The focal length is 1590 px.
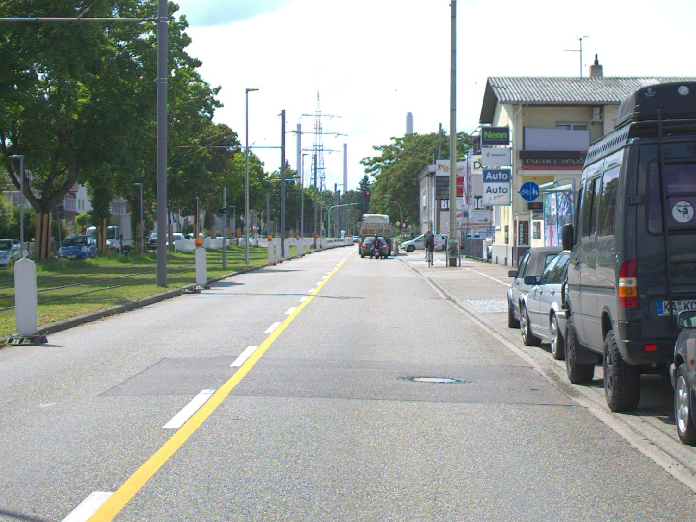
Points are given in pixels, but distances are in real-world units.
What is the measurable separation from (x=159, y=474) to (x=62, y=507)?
123 centimetres

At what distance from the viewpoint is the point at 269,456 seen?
10505 millimetres

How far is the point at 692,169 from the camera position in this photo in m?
16.4

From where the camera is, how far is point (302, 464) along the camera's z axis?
1025 cm

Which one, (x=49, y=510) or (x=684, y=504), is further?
(x=684, y=504)

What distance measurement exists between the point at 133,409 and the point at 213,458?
2.89 meters

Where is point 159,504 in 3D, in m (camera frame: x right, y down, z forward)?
(-1.03, 1.32, 8.68)

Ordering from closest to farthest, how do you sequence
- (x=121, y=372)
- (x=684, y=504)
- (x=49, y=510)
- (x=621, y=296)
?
(x=49, y=510) < (x=684, y=504) < (x=621, y=296) < (x=121, y=372)

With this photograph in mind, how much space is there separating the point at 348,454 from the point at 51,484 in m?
2.31

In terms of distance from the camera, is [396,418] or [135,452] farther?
[396,418]

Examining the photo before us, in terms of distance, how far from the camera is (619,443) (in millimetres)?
11853

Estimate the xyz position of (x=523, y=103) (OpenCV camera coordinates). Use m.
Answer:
(7.85, -7.02, 71.14)

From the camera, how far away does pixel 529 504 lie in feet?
29.6

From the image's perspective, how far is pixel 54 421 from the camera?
40.7ft

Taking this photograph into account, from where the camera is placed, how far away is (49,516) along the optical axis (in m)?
8.21

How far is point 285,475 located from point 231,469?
13.4 inches

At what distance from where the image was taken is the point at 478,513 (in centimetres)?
867

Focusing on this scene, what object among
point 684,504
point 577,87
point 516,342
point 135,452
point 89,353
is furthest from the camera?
point 577,87

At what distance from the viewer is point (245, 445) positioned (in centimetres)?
1107

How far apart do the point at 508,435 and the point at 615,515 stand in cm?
345

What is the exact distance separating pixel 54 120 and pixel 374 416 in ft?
192

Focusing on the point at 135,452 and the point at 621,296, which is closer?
the point at 135,452

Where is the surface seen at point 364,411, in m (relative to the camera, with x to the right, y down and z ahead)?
(0.14, 1.26, 13.44)
